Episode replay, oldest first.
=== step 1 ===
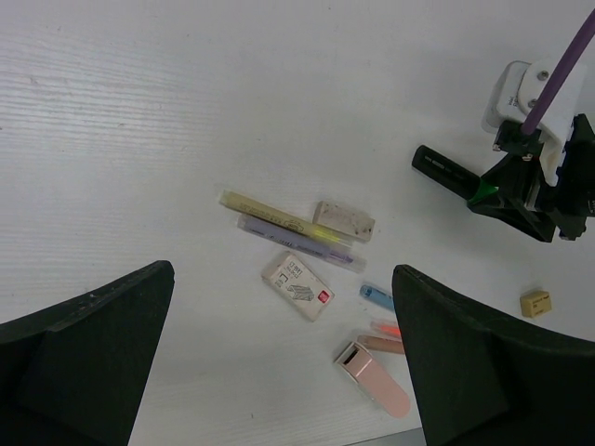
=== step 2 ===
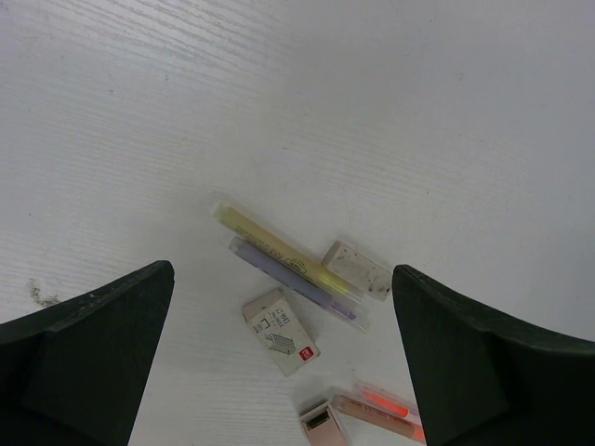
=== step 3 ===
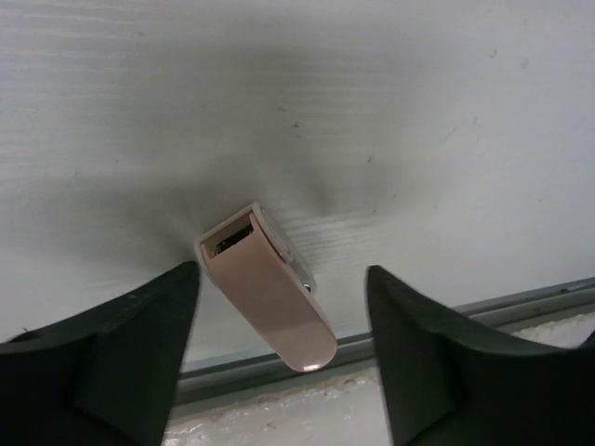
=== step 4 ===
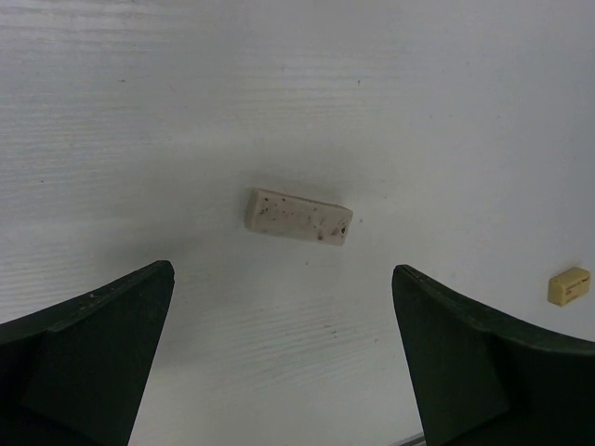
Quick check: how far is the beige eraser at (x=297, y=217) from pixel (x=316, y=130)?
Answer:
Close to 1.7 inches.
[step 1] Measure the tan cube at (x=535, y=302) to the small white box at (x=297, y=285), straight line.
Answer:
Roughly 11.3 inches in a straight line.
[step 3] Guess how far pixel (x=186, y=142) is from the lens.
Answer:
The camera is 4.6 inches from pixel (x=186, y=142).
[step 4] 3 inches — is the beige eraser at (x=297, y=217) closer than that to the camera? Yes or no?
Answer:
No
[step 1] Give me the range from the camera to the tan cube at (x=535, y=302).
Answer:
Roughly 15.6 inches.
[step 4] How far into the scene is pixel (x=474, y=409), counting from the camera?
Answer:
3.2 inches or so.
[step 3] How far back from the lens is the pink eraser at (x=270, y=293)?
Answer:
4.9 inches, roughly.
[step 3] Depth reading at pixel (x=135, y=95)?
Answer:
That's 4.1 inches.
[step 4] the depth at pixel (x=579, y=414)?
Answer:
2.2 inches from the camera.
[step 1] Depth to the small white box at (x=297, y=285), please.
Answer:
Maybe 11.4 inches.
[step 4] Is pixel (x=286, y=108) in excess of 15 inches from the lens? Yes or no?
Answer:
No
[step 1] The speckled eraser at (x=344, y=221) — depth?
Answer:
12.2 inches.
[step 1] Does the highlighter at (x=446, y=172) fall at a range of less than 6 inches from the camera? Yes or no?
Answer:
No
